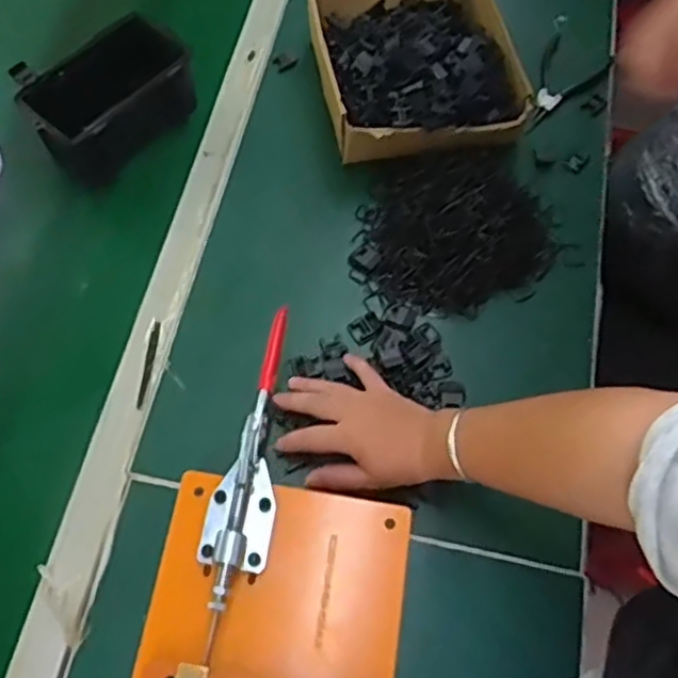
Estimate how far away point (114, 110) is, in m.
0.769
